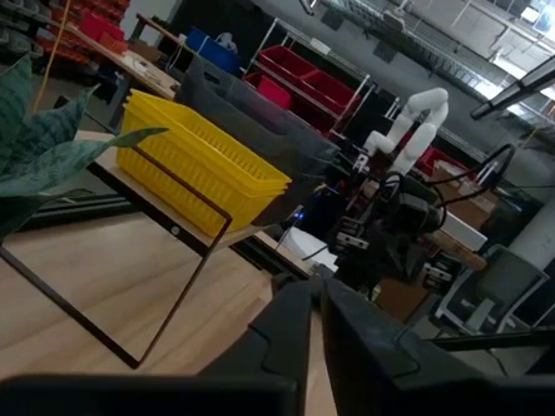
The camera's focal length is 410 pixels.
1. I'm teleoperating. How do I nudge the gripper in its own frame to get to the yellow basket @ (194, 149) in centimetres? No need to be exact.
Left 9 cm; up 0 cm; forward 26 cm.
